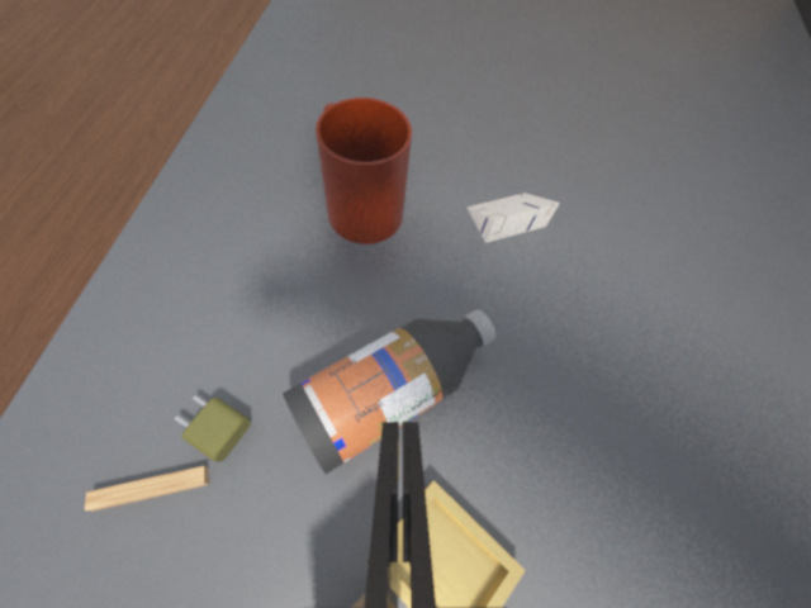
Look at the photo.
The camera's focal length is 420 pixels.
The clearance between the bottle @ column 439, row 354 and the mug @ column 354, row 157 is 11.0cm.
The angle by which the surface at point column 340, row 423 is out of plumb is 65°.
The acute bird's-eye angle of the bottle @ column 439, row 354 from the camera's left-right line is 33°.
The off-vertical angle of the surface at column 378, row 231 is 0°.
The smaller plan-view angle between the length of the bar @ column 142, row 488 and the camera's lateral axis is 13°.
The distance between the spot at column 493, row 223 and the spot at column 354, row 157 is 15.6cm.
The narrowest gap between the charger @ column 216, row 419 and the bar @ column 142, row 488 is 0.7cm.
